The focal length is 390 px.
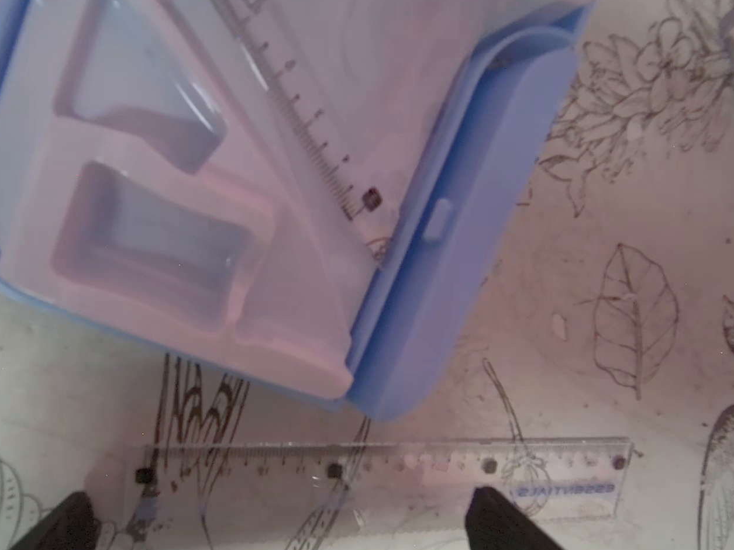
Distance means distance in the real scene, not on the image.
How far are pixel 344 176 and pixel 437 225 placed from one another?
0.022m

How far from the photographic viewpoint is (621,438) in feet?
0.502

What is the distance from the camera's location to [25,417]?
7.5 centimetres

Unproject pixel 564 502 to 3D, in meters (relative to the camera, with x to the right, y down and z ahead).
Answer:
(0.063, 0.072, 0.147)

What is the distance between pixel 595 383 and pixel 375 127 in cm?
10.9

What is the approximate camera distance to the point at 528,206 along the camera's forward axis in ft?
0.404

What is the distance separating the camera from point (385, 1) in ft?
0.281

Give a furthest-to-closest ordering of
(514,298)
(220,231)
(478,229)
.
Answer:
(514,298)
(478,229)
(220,231)

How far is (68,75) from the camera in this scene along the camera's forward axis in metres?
0.063

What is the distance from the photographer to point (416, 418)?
0.119m

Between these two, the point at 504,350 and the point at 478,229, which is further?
the point at 504,350

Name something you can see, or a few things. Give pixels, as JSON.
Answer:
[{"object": "clear triangle", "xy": [277, 86]}, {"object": "clear ruler", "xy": [386, 467]}]

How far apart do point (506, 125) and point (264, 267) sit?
57 mm

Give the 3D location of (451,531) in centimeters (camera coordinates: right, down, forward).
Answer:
(2.5, 7.5, 13.0)

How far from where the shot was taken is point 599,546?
0.158 metres

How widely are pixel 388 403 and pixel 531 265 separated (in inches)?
2.49

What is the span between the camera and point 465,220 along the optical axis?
3.54 inches

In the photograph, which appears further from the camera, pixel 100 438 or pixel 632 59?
pixel 632 59
